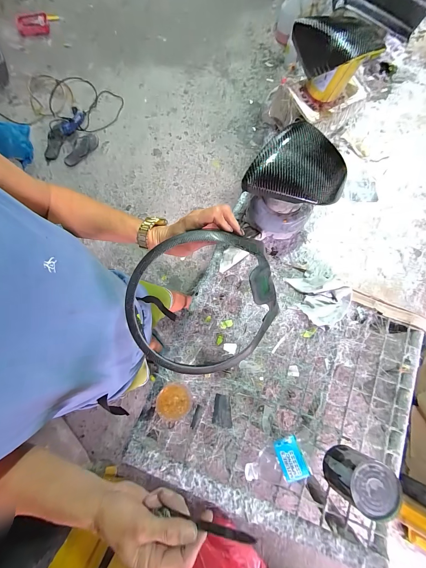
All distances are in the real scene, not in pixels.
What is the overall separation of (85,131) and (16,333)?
1.830m

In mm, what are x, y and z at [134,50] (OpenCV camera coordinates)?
(-546, -1601, 1756)

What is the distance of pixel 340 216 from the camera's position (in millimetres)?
764

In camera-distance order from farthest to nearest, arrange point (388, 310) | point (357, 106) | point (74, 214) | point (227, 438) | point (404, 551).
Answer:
point (404, 551) > point (357, 106) > point (388, 310) > point (227, 438) > point (74, 214)

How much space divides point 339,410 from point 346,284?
323 millimetres

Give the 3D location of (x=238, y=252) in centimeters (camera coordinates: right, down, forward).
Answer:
(6.9, -8.6, 69.8)

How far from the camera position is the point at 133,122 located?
1.659m

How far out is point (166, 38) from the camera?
1.796 meters

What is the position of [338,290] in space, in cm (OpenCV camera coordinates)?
(33.4, 1.9, 67.4)

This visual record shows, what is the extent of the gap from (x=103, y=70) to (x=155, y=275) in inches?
58.11

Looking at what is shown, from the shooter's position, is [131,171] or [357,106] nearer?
[357,106]

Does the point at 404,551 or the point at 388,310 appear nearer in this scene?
the point at 388,310

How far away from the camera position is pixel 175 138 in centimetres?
165.9

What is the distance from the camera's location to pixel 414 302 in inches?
27.40

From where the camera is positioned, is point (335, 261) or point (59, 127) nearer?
point (335, 261)

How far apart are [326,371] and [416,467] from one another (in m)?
1.073

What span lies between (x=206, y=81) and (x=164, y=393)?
6.624 ft

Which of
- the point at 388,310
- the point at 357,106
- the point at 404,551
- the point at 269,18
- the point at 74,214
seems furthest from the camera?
the point at 269,18

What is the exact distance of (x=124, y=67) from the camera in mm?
1724

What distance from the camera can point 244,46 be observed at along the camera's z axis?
182.3 centimetres

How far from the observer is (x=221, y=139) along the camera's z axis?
1664 millimetres

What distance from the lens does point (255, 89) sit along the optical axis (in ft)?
5.707

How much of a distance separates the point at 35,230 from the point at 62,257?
49 mm
